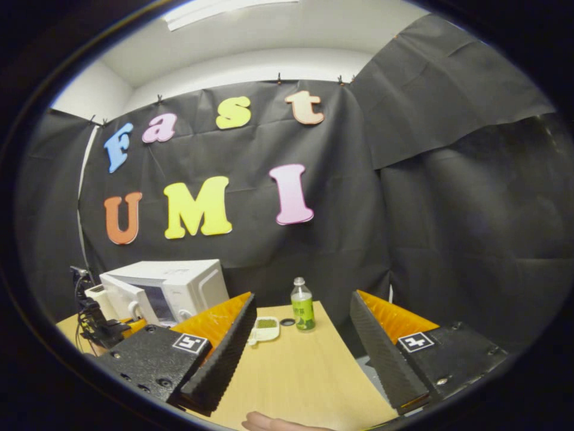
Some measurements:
Pixel <366, 216> sits 31.5 inches from the camera.
By my estimate, pixel <449, 261> is 17.5 inches from the camera.
Pixel <281, 137> has a depth from the camera of 33.8 inches.
From where the picture was taken, pixel <411, 124> is about 21.6 inches away.
The distance from pixel <285, 131> to pixel <449, 261> is 37.1 inches.
The estimated depth of pixel <285, 131> from the camera is 33.9 inches.
Going straight from pixel <366, 216> to pixel <174, 160> covers 39.2 inches.
Pixel <185, 143> lies at a distance from pixel <281, 137> of about 20.1 inches.
